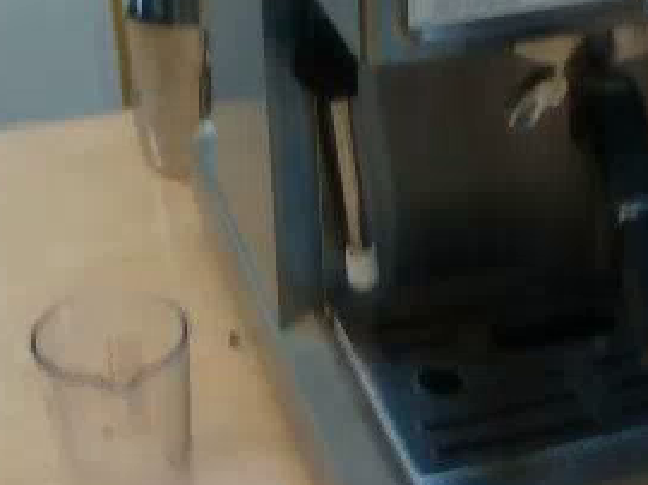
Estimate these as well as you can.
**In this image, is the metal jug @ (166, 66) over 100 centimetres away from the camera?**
No

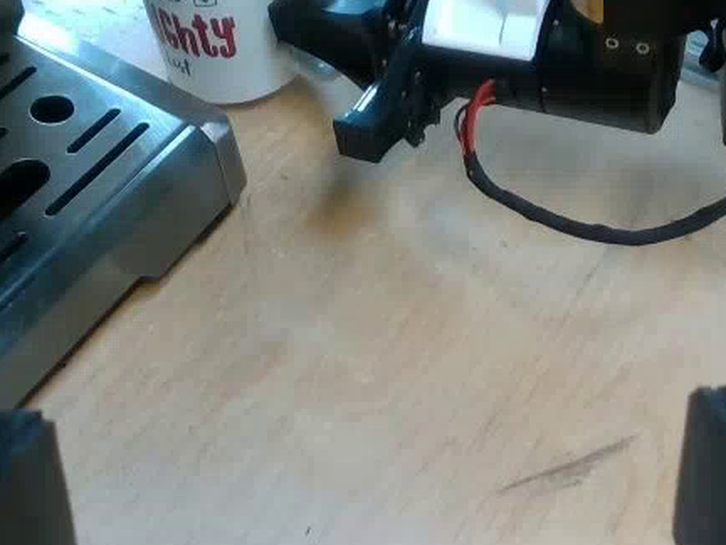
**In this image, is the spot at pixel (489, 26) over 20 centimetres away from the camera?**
Yes

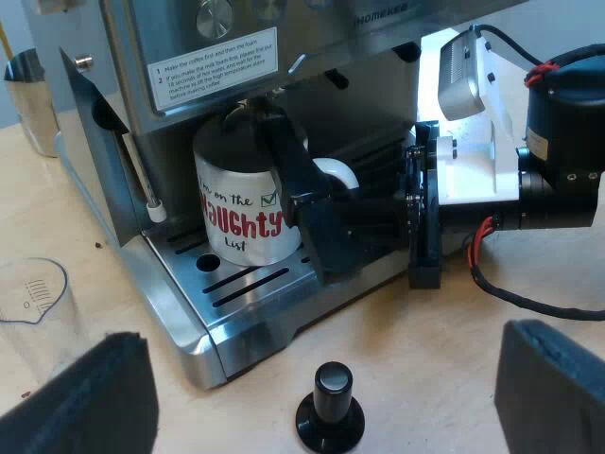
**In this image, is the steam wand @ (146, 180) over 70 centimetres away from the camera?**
No

